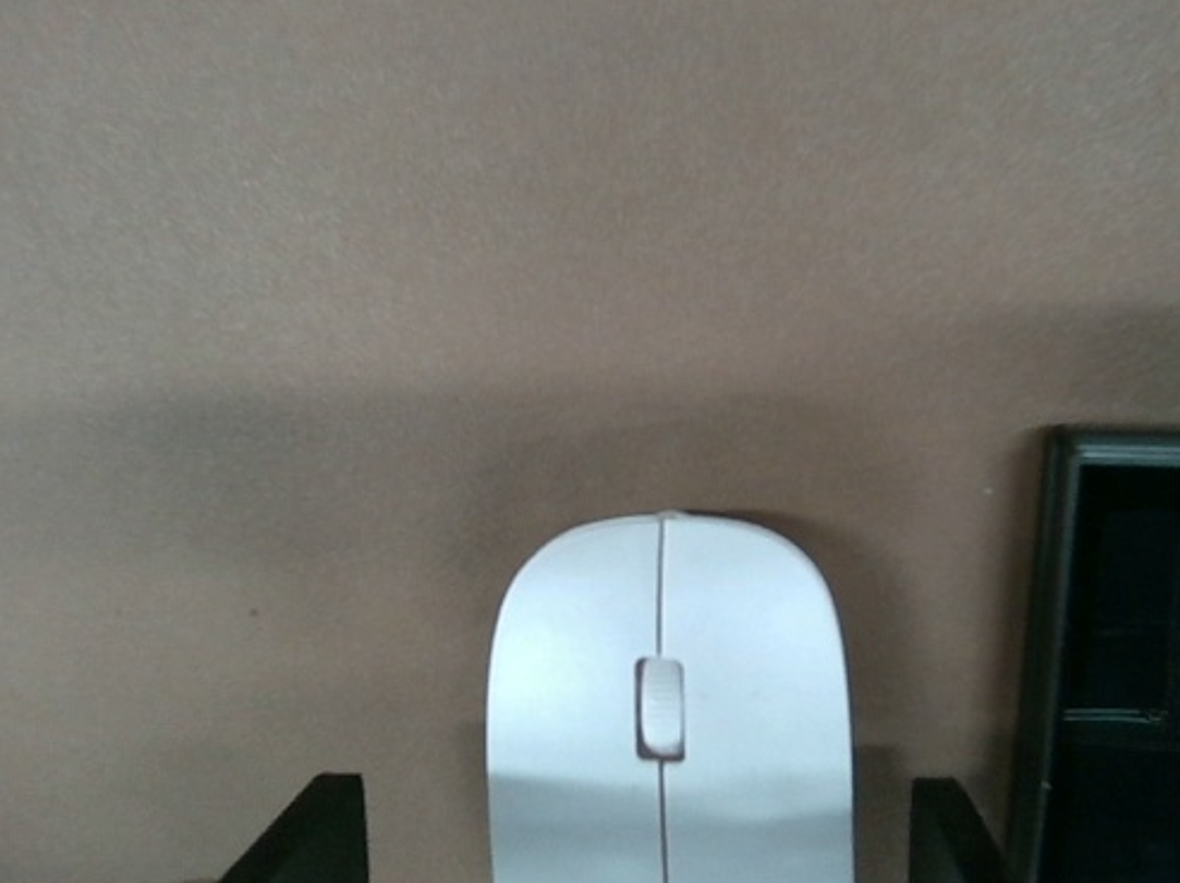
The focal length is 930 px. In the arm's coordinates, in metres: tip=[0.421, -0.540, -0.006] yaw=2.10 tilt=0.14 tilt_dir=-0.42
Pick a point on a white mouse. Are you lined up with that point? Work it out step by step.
White mouse: at (671, 769)
Going straight down, the gripper lands at: (638, 832)
Offset right in the picture ≈ 0.011 m
Offset up in the picture ≈ 0.026 m
Picture right, in the arm's axes = (cos(yaw), sin(yaw)) = (cos(2.10), sin(2.10)) = (-0.505, 0.863)
Picture up, in the arm's axes = (-sin(yaw), cos(yaw)) = (-0.863, -0.505)
Move = offset right × picture right + offset up × picture up = 0.011 × (-0.505, 0.863) + 0.026 × (-0.863, -0.505) = (-0.028, -0.004) m
Target = tip + move = (0.421, -0.540) + (-0.028, -0.004) = (0.393, -0.544) m
Distance to move = √((-0.028)² + (-0.004)²) = 0.028 m
Lined up (within 0.02 m)? 0.028 ≥ 0.02, so no
